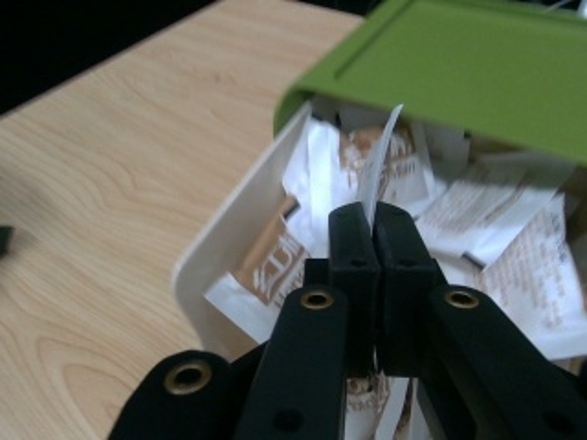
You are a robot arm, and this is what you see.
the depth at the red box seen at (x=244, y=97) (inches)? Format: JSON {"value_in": null}
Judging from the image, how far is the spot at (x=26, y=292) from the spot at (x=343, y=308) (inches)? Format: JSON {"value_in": 10.9}
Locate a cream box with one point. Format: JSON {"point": [213, 248]}
